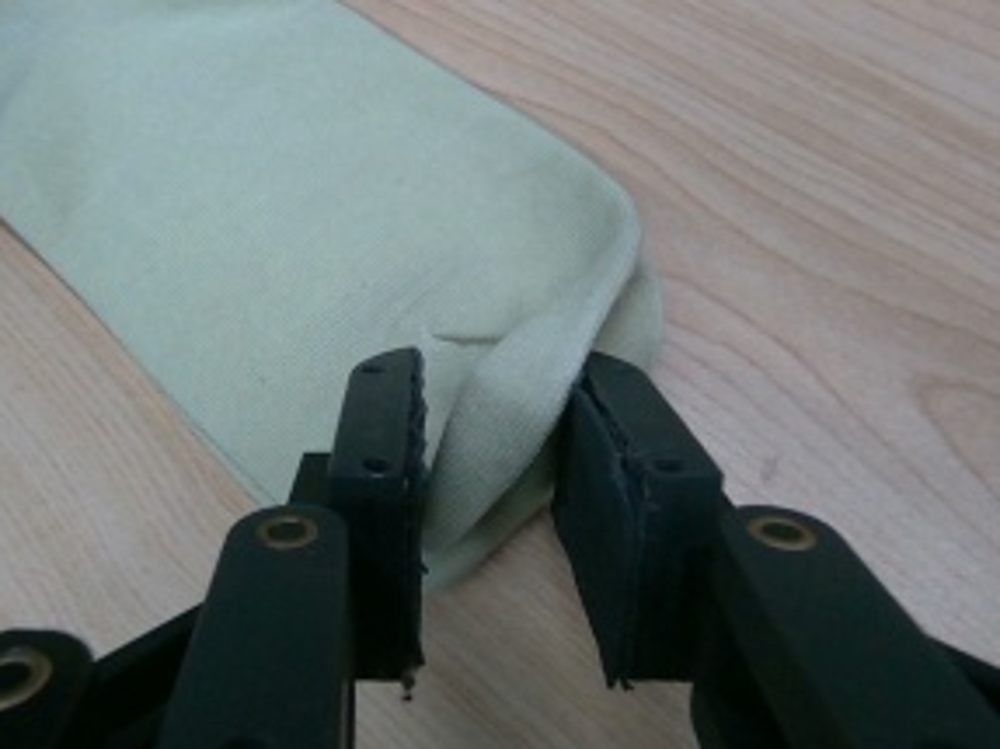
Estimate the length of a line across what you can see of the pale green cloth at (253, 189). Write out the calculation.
Physical span ≈ 7.9 cm
Edges: (132, 352), (374, 29)
Span in the image = √((374 - 132)² + (352 - 29)²) = 404 px
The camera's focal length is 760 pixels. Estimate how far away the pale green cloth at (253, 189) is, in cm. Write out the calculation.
Distance from the camera = focal length · physical span / span in the image = 760 · 7.9 / 404 = 14.9 cm
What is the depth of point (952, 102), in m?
0.129
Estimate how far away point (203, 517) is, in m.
0.129
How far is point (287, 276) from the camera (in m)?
0.139
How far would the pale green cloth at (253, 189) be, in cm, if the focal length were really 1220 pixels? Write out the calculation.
Distance from the camera = focal length · physical span / span in the image = 1220 · 7.9 / 404 = 23.9 cm
